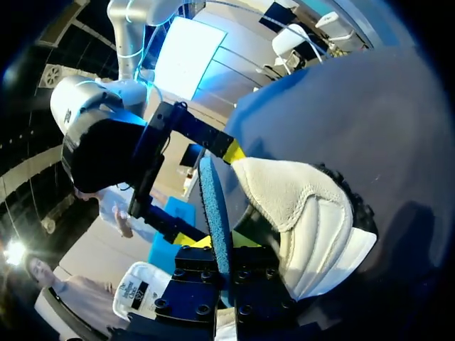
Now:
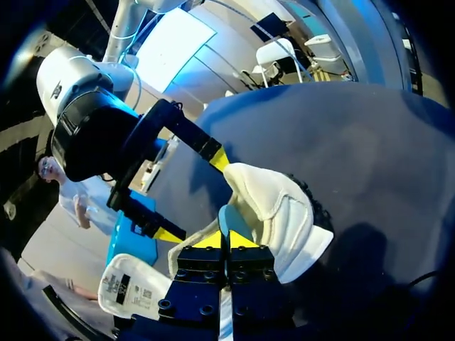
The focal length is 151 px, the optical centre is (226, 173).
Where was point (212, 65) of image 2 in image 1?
[233, 65]
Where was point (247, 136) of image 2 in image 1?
[276, 129]
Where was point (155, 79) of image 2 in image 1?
[180, 89]
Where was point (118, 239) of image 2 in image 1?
[155, 246]
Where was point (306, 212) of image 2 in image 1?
[342, 214]
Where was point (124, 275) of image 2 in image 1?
[142, 283]
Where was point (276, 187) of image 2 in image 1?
[298, 184]
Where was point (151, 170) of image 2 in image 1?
[191, 176]
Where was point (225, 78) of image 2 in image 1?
[249, 75]
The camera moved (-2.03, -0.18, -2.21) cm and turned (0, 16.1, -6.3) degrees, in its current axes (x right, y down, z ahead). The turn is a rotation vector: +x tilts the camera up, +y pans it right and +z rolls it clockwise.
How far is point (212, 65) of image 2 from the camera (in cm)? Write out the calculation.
In image 1: (233, 65)
Lens distortion: too large to triangulate
Estimated depth ≈ 168.4 cm
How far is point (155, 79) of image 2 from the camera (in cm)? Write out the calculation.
In image 1: (180, 89)
Lens distortion: too large to triangulate
Estimated depth ≈ 150.1 cm
